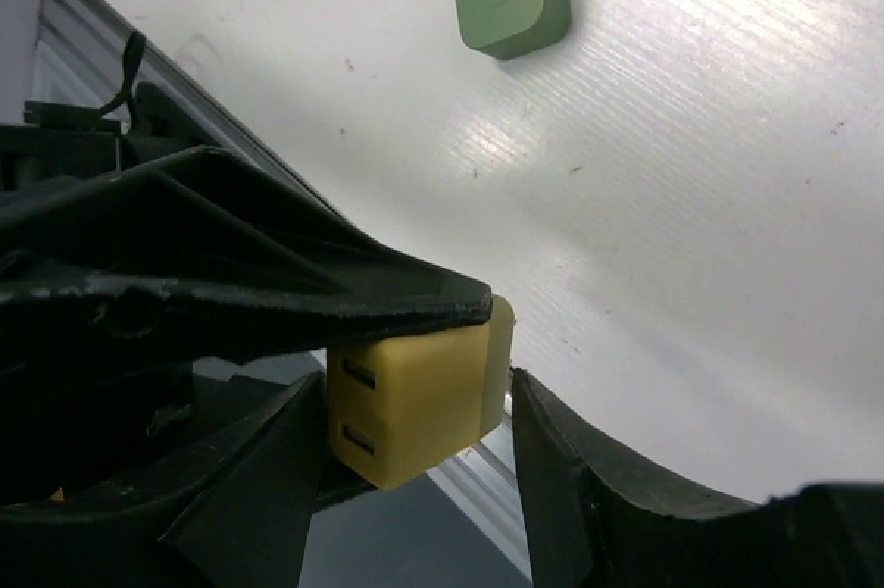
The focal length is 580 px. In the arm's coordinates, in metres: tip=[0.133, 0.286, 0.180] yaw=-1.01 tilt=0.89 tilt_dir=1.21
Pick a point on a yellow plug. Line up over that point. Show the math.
Yellow plug: pixel (405, 404)
Spot straight below the gripper: (417, 383)
Offset right in the picture ≈ 0.009 m (measured parallel to the ground, though from here the point appears left of the landing spot)
Offset up in the picture ≈ 0.001 m
Picture right, in the arm's axes = (cos(yaw), sin(yaw)) = (cos(-1.01), sin(-1.01)) = (0.532, -0.847)
Picture up, in the arm's axes = (-sin(yaw), cos(yaw)) = (0.847, 0.532)
Move = offset right × picture right + offset up × picture up = 0.009 × (0.532, -0.847) + 0.001 × (0.847, 0.532) = (0.006, -0.007) m
New position = tip + move = (0.133, 0.286) + (0.006, -0.007) = (0.139, 0.279) m
Length of the move = √(0.006² + (-0.007)²) = 0.009 m
Lined up already (within 0.02 m)? 0.009 < 0.02, so yes
